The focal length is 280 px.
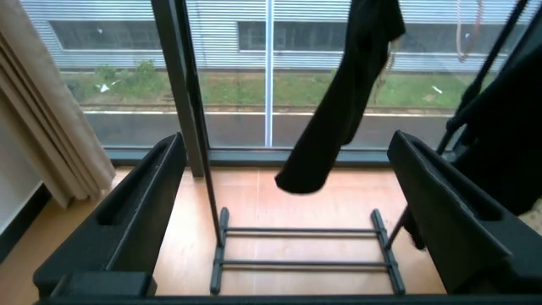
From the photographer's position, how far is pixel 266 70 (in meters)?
1.321

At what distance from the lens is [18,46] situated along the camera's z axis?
3.235ft

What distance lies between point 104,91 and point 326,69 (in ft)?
3.566

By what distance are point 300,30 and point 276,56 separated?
152 mm

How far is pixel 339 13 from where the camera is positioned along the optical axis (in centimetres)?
114.7

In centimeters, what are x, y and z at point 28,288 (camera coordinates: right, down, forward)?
(-99.5, 56.9, 116.2)

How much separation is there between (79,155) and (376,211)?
1.461 metres

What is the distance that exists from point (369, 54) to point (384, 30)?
2.30 inches

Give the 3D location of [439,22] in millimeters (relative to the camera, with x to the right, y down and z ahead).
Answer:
(728, -549, 1158)

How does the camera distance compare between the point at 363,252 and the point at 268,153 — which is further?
the point at 268,153

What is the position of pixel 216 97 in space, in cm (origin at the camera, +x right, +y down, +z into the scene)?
(-25.7, -28.5, 142.0)

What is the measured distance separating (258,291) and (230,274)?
13.9 centimetres

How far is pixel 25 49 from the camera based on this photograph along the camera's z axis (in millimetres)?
1000

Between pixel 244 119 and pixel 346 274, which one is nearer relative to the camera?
pixel 346 274

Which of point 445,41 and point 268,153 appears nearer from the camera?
point 445,41

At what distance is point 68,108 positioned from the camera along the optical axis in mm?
1170

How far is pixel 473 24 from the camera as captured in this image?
116.1 cm

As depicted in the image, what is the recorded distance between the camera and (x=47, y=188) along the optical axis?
1.482 meters

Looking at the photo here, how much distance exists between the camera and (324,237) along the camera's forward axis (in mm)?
1300

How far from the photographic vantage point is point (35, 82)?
3.489 ft

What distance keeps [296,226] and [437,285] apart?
0.634m
